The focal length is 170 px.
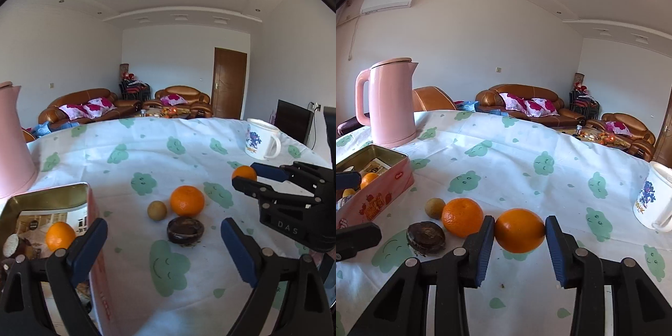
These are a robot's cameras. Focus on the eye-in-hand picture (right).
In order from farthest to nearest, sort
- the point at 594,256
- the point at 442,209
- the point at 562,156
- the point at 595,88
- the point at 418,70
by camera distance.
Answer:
the point at 595,88
the point at 418,70
the point at 562,156
the point at 442,209
the point at 594,256

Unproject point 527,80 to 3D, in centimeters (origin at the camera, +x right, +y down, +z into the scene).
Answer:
(43.1, -179.2, 301.3)

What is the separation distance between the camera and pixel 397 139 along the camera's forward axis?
1.181 ft

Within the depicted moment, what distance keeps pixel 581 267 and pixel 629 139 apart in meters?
3.298

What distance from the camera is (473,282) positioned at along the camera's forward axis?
0.062 metres

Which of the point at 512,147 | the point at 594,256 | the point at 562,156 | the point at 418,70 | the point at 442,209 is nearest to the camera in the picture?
the point at 594,256

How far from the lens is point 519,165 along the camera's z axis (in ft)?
1.045

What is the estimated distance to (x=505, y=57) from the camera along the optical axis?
2.510 m

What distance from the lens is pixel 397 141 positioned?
0.362m

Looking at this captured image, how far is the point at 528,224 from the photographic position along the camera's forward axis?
0.109m

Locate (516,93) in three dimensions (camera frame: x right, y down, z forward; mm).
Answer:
(198, -1310, 2708)

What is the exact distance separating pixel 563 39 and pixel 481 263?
4506 mm

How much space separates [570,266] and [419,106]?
1.456 metres

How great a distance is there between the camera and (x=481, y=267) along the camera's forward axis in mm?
74

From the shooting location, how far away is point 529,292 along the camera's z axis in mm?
121

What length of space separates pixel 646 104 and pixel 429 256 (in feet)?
14.156

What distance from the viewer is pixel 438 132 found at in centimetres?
41.8

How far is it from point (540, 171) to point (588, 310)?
28.8cm

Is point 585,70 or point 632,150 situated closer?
point 632,150

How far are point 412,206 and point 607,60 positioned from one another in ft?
15.523

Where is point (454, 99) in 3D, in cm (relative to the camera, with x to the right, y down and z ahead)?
(-79.3, -108.4, 240.8)

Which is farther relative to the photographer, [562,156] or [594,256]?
[562,156]

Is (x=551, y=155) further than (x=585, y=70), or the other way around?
(x=585, y=70)
